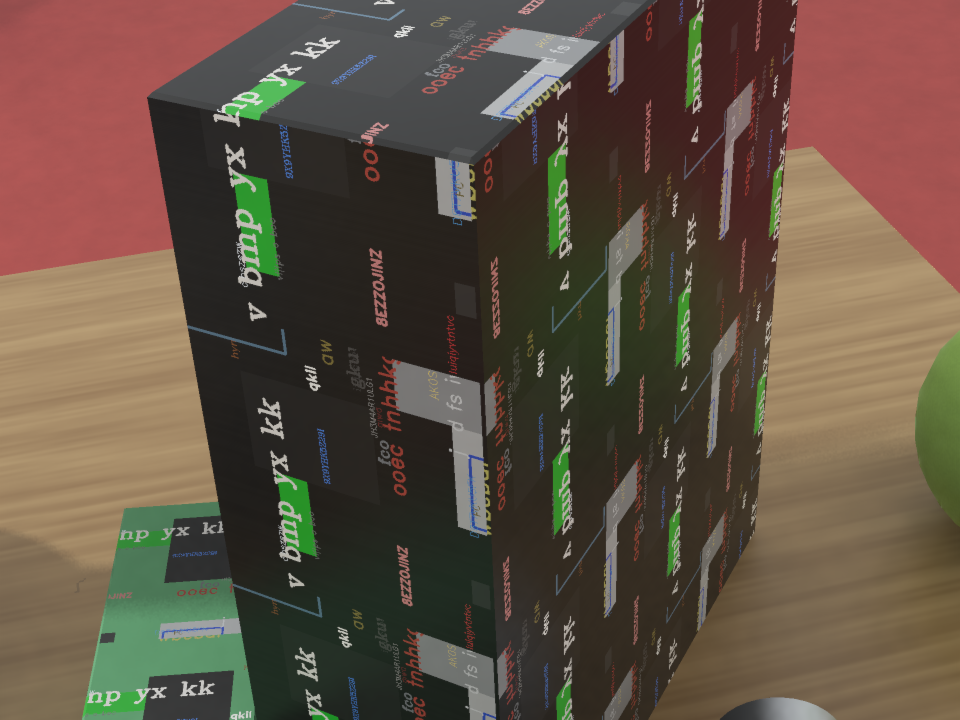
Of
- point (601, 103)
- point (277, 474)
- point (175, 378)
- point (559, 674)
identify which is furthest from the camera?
point (175, 378)

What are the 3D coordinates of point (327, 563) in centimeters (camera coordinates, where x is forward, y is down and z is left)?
(30.2, 4.0, 3.0)

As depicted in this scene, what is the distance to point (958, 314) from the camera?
55.9 centimetres

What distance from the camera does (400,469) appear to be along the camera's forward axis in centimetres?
27.8

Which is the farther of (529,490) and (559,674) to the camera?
(559,674)

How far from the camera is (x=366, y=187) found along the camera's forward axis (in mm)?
246

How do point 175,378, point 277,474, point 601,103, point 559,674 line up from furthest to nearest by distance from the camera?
point 175,378 → point 559,674 → point 277,474 → point 601,103

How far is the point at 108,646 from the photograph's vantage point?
36.9cm

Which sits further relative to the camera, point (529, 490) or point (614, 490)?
point (614, 490)

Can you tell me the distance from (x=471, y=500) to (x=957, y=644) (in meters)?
0.208

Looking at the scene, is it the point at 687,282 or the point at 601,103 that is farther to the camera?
the point at 687,282

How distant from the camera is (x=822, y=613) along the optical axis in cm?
43.6

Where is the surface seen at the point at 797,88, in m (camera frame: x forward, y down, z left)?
(2.372, -0.420, -0.491)

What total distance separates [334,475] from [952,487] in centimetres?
21.4

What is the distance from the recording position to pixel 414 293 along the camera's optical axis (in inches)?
9.96

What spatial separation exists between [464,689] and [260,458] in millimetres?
61

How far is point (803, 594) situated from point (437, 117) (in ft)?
0.804

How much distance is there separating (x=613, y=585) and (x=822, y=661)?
0.101m

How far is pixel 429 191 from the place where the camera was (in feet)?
0.788

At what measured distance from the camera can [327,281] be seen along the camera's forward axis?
0.261 m

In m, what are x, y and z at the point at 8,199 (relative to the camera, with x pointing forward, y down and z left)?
(2.172, -0.227, 0.668)

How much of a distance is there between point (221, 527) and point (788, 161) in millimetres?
353

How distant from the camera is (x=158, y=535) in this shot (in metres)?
0.403
